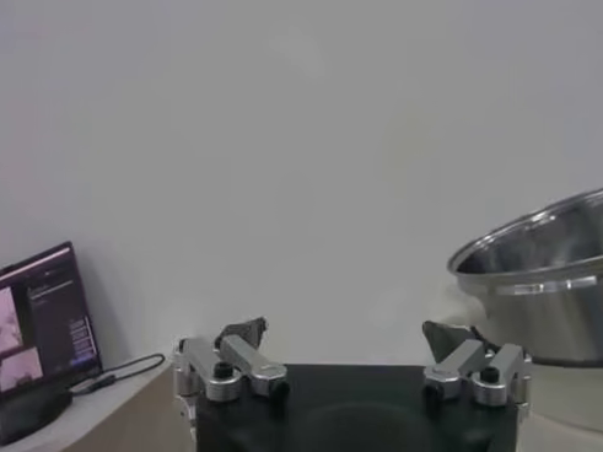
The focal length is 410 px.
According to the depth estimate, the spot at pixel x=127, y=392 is 60 centimetres from the camera.
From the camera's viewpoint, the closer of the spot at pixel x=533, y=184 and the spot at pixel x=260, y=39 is the spot at pixel x=533, y=184.
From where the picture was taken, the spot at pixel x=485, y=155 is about 66 centimetres away.
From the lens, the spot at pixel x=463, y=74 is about 66 centimetres away.
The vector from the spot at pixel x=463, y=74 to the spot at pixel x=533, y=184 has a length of 22 centimetres.
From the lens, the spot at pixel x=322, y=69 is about 73 centimetres away.
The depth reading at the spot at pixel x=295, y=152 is 75 centimetres.
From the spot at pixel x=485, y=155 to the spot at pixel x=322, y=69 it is 32 centimetres.
